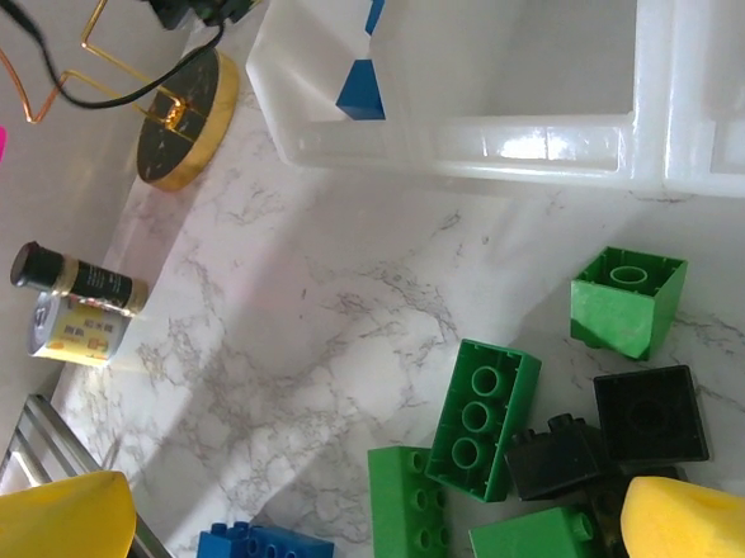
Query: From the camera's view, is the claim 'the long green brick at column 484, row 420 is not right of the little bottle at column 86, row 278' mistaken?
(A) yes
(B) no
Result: (A)
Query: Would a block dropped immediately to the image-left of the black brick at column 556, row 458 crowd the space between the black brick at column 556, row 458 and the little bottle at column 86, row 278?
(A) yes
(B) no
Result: (A)
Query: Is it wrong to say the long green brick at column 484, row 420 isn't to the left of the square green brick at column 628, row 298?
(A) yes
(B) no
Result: (A)
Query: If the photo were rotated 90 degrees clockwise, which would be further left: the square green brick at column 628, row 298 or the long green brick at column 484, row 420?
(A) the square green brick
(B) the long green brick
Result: (B)
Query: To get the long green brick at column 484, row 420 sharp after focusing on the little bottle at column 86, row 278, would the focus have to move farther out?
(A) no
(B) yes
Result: (A)
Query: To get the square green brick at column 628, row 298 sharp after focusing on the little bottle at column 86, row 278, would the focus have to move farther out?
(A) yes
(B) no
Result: (B)
